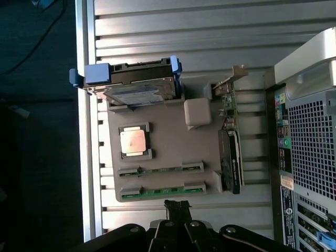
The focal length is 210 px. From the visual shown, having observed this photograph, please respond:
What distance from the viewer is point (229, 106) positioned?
0.31 meters

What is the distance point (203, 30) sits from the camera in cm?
37.8

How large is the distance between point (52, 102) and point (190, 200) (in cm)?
122.9

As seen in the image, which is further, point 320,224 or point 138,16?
point 138,16

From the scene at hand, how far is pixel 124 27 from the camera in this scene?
0.39 meters

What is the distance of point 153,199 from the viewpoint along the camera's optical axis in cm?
36.5

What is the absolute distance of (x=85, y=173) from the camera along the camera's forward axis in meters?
0.38

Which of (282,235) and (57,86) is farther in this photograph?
(57,86)

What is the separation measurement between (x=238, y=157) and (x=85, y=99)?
288mm

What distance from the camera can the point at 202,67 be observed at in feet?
1.23

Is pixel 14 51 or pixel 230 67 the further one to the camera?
pixel 14 51

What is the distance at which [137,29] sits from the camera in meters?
0.39

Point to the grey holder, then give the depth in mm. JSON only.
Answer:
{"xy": [173, 149], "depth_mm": 365}

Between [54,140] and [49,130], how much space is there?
71mm

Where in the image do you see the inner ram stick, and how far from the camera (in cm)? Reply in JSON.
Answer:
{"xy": [160, 170], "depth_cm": 35.5}

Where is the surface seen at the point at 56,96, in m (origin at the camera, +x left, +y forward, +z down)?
(0.698, 1.284, -0.201)

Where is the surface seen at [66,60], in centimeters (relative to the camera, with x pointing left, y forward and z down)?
(63.2, 128.8, -42.6)

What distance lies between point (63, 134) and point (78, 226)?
0.56 metres

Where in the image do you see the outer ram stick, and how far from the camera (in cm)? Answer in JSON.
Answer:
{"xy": [163, 190], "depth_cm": 35.6}

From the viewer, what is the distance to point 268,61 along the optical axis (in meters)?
0.37
